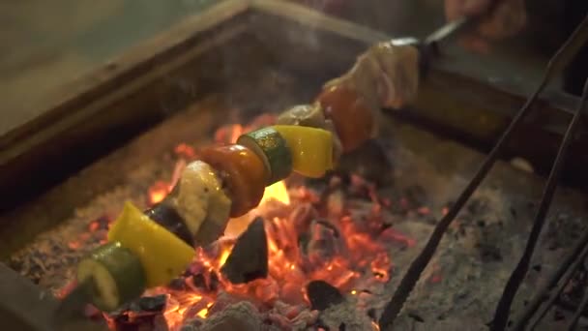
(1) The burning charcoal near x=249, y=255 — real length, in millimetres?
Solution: around 50 mm
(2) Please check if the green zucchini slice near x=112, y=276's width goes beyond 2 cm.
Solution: yes
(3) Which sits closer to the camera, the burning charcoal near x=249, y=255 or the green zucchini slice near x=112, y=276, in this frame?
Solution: It looks like the green zucchini slice is nearer.
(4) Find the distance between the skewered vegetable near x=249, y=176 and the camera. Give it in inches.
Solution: Looks like 25.9 in.
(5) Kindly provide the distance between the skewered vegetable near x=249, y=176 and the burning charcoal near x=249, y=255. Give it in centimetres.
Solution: Just about 11.1 cm.
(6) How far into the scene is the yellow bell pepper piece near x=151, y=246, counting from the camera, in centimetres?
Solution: About 60.6 cm from the camera.
